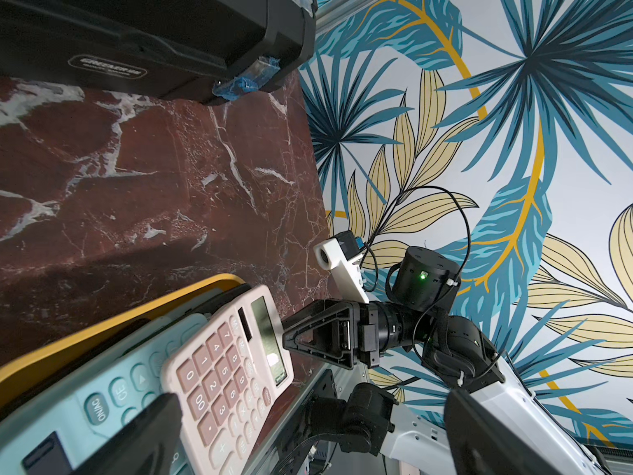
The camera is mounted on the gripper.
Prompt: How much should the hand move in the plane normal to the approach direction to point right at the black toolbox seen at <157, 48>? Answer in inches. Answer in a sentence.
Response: Move the gripper 4.8 inches to the left and 4.7 inches up.

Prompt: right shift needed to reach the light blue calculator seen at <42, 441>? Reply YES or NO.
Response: NO.

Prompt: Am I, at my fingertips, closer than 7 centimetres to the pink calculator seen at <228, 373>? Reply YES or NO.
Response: NO.

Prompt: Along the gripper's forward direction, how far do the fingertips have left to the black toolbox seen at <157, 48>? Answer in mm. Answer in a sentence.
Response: The forward offset of the black toolbox seen at <157, 48> from the gripper's fingertips along the gripper's pointing direction is 196 millimetres.

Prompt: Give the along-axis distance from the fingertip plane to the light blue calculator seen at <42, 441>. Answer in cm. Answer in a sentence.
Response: Moving straight along its axis, the tool tip reaches the level of the light blue calculator seen at <42, 441> after 2.5 centimetres.

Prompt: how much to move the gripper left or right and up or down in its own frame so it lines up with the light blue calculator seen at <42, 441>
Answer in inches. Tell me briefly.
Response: Go 5.6 inches to the left and 2.5 inches down.

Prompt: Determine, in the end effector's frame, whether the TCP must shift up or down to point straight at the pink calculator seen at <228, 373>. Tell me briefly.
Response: It's down in the gripper's frame.

